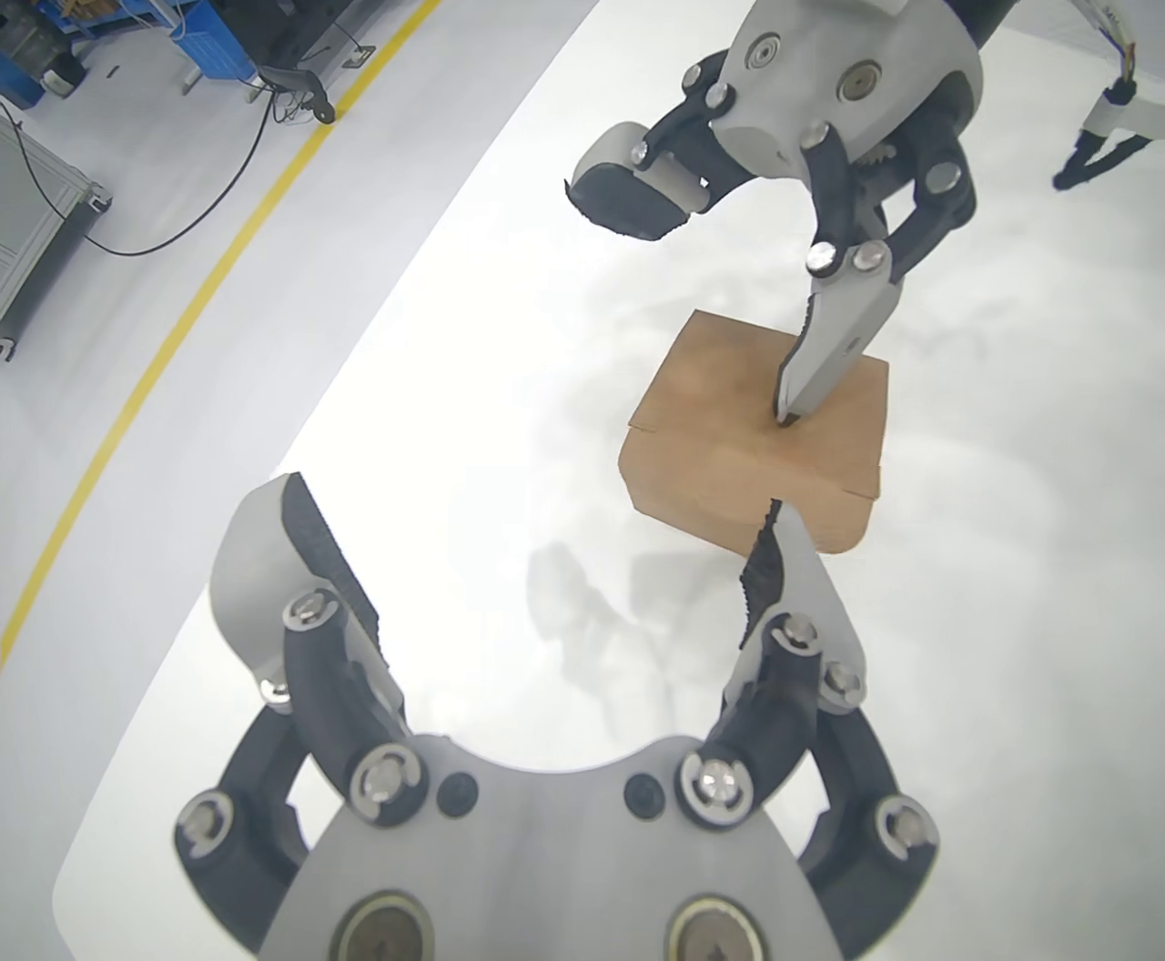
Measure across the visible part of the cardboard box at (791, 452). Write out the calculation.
Actual size ~ 9.3 cm
Edges: (638, 408), (879, 477)
Size in pixels = sqrt((879 - 638)**2 + (477 - 408)**2) = 251 px
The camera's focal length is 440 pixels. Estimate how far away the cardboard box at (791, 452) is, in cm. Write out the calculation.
Distance = focal length * actual size / size in pixels = 440 * 9.3 / 251 = 16.3 cm
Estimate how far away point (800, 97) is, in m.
0.131
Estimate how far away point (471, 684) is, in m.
0.259
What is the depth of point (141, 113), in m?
2.127
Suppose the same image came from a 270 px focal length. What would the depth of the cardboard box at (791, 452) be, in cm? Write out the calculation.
Distance = focal length * actual size / size in pixels = 270 * 9.3 / 251 = 10.0 cm
